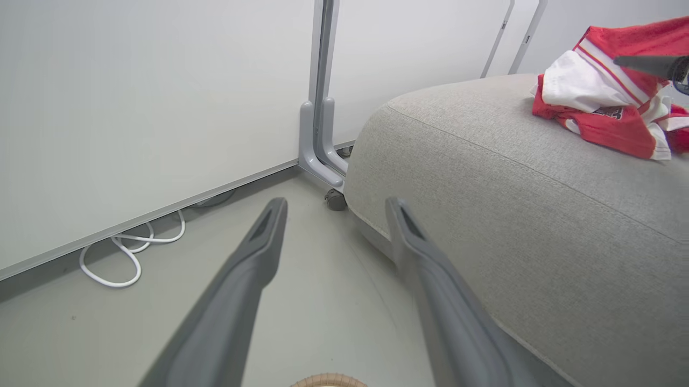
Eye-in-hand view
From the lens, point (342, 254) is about 60.0 centimeters away.
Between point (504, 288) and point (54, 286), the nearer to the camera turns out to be point (504, 288).
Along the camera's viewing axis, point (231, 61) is 49.3 centimeters out.
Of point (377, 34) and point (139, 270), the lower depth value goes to point (139, 270).
